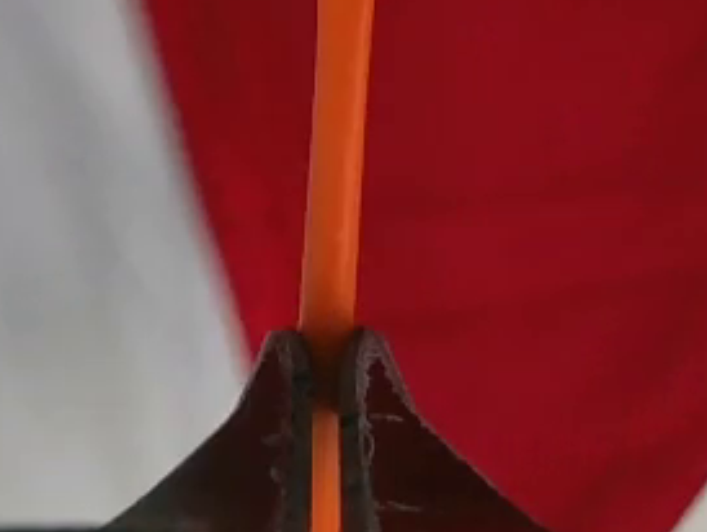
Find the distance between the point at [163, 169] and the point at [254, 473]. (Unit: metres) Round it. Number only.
0.11
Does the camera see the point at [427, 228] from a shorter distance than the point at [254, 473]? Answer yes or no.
no
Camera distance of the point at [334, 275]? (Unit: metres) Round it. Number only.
0.14
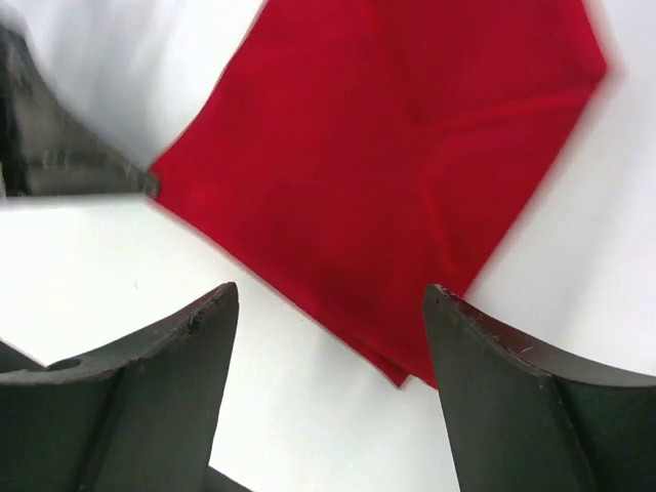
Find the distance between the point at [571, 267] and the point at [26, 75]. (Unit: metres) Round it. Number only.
0.33
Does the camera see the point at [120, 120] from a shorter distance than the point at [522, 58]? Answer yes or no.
no
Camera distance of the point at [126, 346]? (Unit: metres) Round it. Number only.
0.09
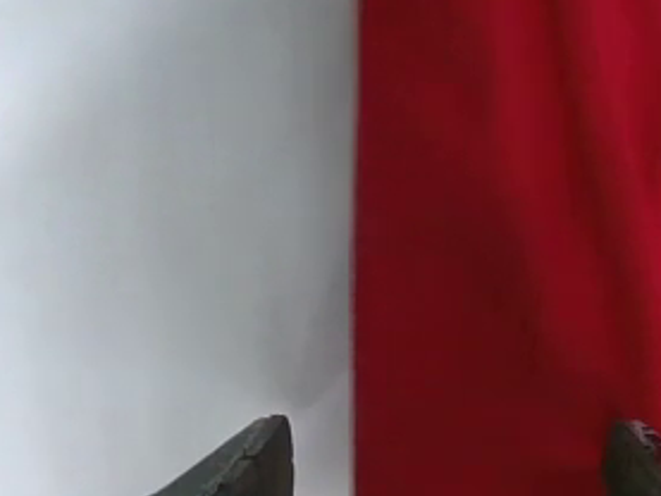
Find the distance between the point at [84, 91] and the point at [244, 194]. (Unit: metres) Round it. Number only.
0.03
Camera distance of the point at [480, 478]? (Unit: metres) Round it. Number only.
0.15
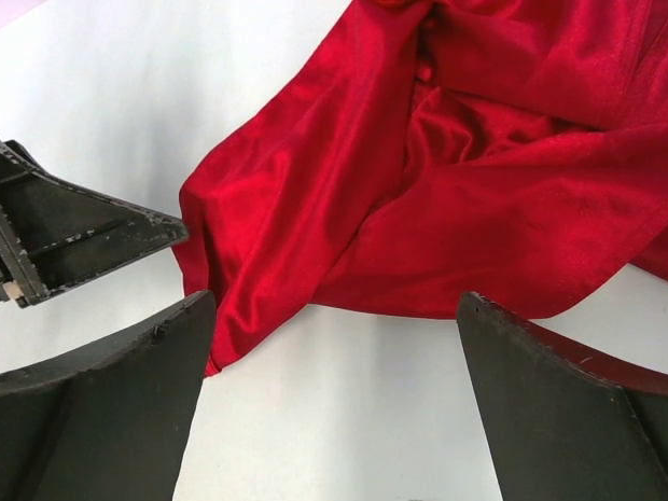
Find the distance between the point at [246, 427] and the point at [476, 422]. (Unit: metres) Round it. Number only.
0.15
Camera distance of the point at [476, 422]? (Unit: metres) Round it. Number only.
0.21
